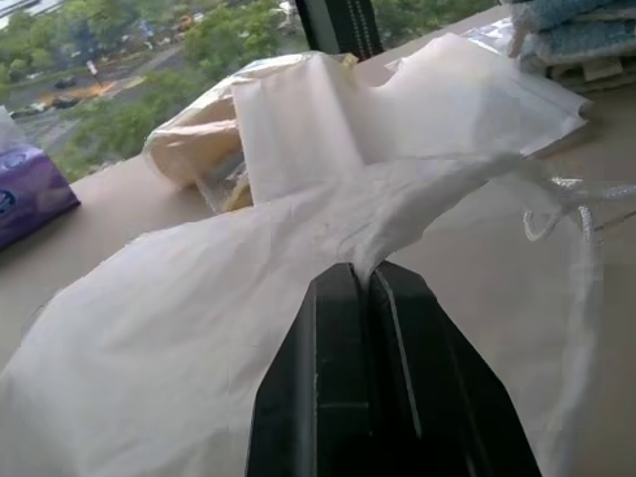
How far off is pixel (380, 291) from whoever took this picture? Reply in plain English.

Pixel (380, 291) lies at roughly 0.081 meters from the camera.

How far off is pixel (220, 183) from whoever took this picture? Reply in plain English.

Pixel (220, 183) lies at roughly 0.399 meters from the camera.

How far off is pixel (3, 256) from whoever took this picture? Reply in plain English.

Pixel (3, 256) lies at roughly 0.460 meters from the camera.

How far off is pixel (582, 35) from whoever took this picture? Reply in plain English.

Pixel (582, 35) lies at roughly 0.366 meters from the camera.

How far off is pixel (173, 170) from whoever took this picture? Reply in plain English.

Pixel (173, 170) lies at roughly 0.442 meters from the camera.

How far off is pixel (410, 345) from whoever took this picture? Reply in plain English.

Pixel (410, 345) lies at roughly 0.068 meters from the camera.

